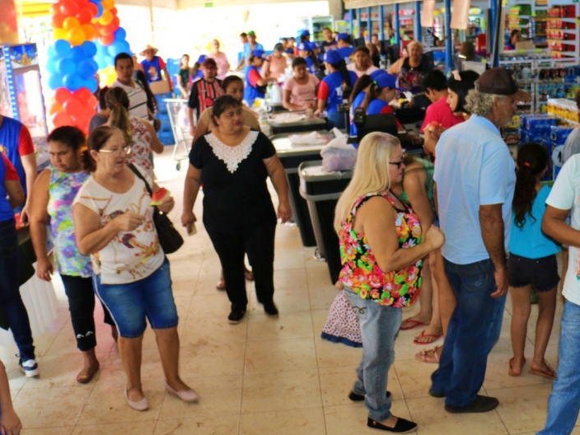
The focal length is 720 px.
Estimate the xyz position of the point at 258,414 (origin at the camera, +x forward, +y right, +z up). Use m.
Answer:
(3.71, -0.16, -1.01)

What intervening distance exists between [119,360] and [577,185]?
2991 millimetres

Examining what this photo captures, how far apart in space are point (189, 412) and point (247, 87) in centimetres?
849

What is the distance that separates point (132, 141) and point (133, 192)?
1.34 metres

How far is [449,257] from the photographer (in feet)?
10.5

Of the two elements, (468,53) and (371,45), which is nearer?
(468,53)

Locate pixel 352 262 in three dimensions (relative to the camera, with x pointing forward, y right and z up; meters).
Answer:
(3.09, 0.27, -0.19)

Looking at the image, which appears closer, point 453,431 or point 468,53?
point 453,431

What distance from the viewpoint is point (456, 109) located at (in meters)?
4.50

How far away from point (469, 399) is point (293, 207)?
318cm

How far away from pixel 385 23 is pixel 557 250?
13.1 meters

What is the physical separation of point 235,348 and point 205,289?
113cm

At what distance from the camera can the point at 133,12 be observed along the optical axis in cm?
1619

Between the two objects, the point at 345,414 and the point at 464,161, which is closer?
the point at 464,161

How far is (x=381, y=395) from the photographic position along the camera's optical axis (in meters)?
3.33

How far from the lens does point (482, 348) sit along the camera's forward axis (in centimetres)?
333

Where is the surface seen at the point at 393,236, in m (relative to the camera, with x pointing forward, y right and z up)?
(2.90, 0.42, -0.07)

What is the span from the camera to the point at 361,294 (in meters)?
3.08

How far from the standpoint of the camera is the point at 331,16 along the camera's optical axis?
24.2 m

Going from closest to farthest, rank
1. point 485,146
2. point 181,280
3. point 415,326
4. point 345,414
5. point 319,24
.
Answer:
point 485,146, point 345,414, point 415,326, point 181,280, point 319,24

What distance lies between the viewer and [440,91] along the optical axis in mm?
5337

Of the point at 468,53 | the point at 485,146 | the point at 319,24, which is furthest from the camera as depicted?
the point at 319,24

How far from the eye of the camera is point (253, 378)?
4.11 meters
